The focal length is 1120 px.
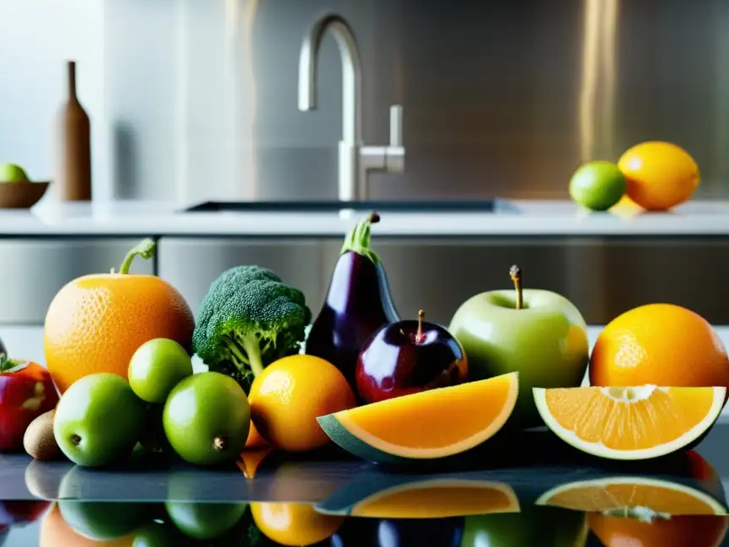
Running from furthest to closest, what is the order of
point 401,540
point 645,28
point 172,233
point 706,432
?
point 645,28 → point 172,233 → point 706,432 → point 401,540

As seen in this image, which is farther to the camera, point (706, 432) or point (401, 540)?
point (706, 432)

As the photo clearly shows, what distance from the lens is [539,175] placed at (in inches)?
126

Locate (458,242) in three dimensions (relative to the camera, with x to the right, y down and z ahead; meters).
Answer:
(0.21, -0.07, 2.48)

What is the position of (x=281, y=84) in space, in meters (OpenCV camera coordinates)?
(-0.24, -0.54, 3.21)

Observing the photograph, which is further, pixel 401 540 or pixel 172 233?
pixel 172 233

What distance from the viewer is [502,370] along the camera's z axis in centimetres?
84

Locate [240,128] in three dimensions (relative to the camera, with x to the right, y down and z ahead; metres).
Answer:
(-0.36, -0.42, 3.22)

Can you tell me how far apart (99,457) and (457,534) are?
26cm

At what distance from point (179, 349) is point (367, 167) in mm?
2349

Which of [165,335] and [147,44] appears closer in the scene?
[165,335]

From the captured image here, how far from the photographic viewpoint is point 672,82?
10.4ft

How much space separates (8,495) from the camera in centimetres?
68

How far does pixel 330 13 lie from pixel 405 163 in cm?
47

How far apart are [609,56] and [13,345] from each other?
2167mm

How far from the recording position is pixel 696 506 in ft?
2.11

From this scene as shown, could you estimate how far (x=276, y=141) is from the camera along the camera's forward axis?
3.22 metres

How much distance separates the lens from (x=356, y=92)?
2.96 metres

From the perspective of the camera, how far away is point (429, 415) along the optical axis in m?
0.73

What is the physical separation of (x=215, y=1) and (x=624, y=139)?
48.2 inches

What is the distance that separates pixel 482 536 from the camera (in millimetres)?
580

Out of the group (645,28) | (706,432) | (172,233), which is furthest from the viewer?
(645,28)

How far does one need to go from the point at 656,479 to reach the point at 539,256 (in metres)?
1.77
